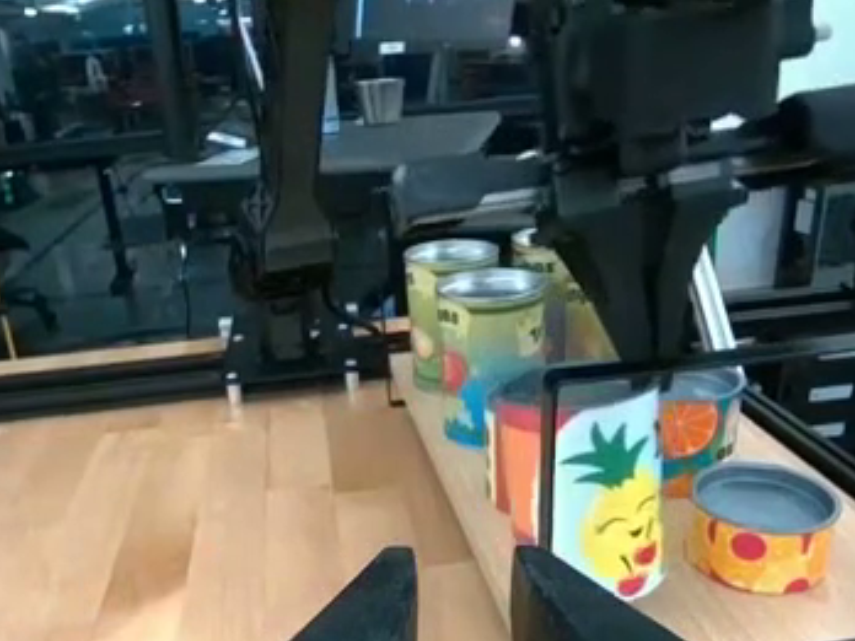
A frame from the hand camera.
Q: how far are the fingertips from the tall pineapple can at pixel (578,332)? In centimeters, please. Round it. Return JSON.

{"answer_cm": 43}

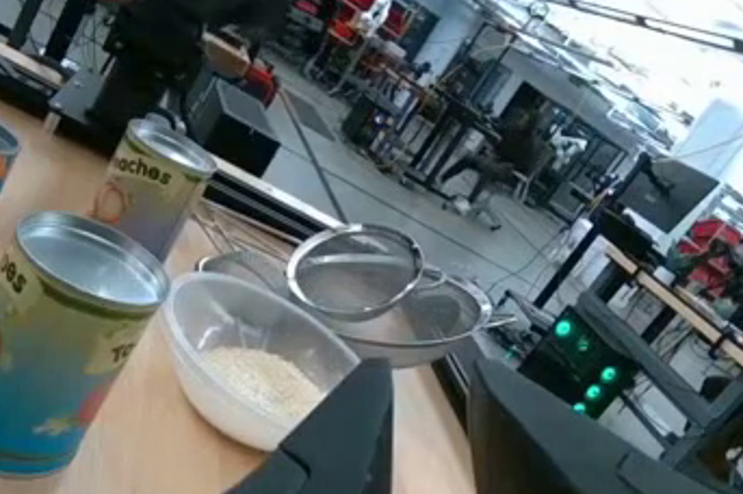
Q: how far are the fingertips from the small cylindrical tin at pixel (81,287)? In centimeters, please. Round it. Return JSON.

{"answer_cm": 19}

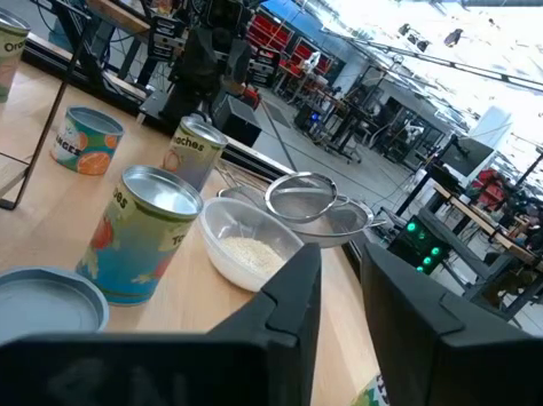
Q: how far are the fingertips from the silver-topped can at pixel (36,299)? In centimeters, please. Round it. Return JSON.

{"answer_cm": 19}

